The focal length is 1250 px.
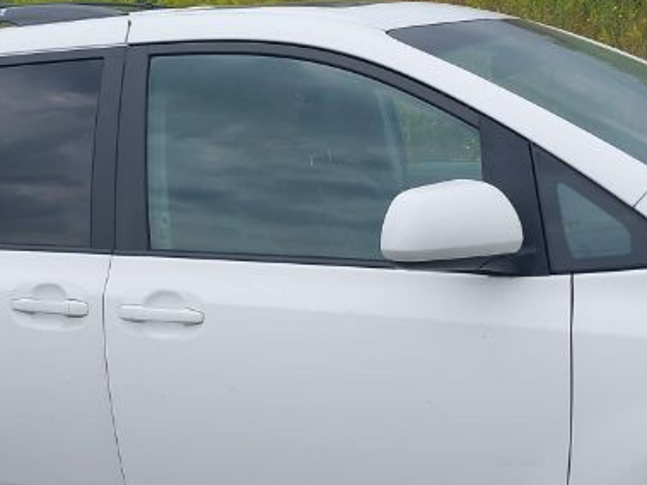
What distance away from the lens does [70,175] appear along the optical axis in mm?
3500

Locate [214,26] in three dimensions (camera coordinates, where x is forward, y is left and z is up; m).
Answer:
(3.44, 0.30, 0.59)

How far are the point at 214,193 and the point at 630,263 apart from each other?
1.11m

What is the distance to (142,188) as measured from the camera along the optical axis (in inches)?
134

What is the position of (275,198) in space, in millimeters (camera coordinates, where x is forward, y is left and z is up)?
(3254, 125, 113)

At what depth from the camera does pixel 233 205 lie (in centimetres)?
329

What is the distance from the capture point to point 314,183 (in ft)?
10.6

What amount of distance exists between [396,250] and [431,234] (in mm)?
84

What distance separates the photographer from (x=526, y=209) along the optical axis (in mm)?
2908

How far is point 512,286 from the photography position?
286 centimetres

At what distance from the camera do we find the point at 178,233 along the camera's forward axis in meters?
3.32

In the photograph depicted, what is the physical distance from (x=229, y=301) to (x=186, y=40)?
77 centimetres

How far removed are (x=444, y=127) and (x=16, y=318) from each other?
130 cm

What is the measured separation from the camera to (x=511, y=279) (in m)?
2.87

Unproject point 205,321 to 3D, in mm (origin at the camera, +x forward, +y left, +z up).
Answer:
(3177, 301, -202)

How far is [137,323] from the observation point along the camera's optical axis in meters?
3.26

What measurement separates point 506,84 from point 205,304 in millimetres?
934
